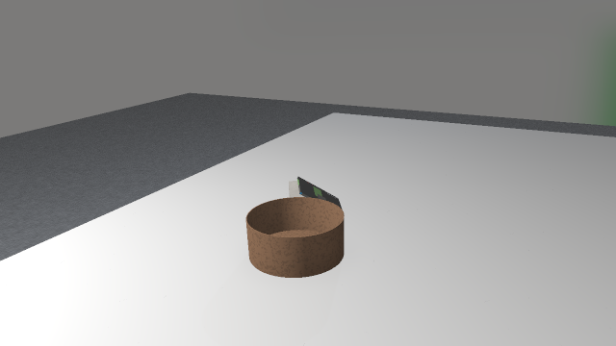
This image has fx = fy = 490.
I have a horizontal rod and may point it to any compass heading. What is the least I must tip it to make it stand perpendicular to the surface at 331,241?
1°
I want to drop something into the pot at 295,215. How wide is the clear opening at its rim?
16.5 cm
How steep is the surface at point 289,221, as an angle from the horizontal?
89°
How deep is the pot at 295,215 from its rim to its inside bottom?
6.7 cm
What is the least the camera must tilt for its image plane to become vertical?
19°
